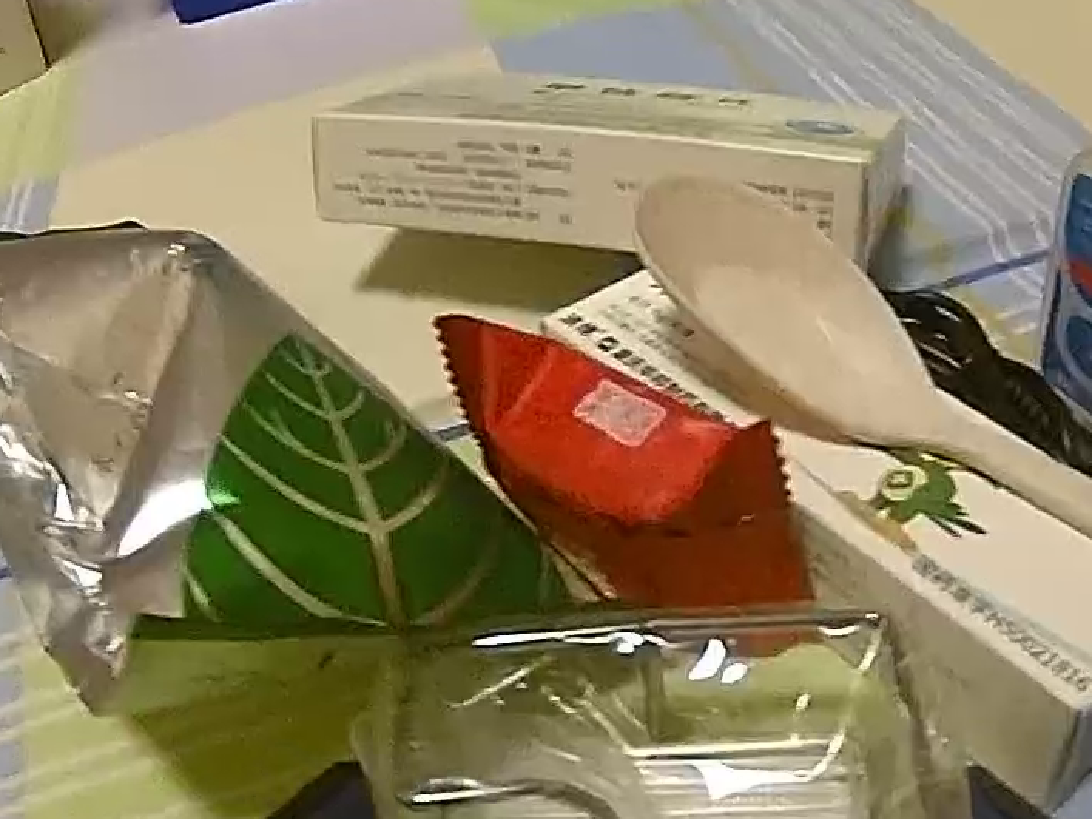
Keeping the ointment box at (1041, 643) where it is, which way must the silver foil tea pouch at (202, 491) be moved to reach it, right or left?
right
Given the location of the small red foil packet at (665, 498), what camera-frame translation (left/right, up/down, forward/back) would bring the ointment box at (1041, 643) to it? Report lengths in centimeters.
left by 5.3, up by 2.0, forward by 1.1
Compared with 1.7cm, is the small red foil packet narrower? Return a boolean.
false
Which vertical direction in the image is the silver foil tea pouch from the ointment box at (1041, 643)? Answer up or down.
up
